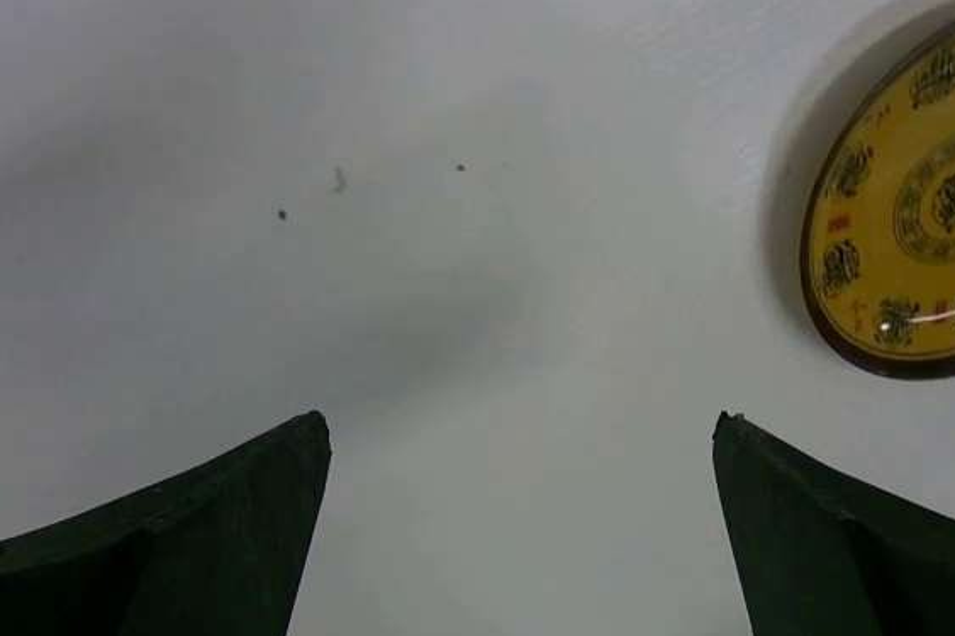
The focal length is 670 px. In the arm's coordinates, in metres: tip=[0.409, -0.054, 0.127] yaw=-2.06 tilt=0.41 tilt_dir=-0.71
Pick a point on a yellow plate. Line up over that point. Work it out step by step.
Yellow plate: pixel (943, 255)
Spot straight below the gripper: (500, 262)
Offset right in the picture ≈ 0.182 m
Offset up in the picture ≈ -0.005 m
Picture right, in the arm's axes = (cos(yaw), sin(yaw)) = (cos(-2.06), sin(-2.06)) = (-0.470, -0.883)
Picture up, in the arm's axes = (-sin(yaw), cos(yaw)) = (0.883, -0.470)
Move = offset right × picture right + offset up × picture up = 0.182 × (-0.470, -0.883) + (-0.005) × (0.883, -0.470) = (-0.090, -0.158) m
Target = tip + move = (0.409, -0.054) + (-0.090, -0.158) = (0.319, -0.212) m
Distance to move = √((-0.090)² + (-0.158)²) = 0.182 m
Already lined up (within 0.02 m)? 0.182 ≥ 0.02, so no
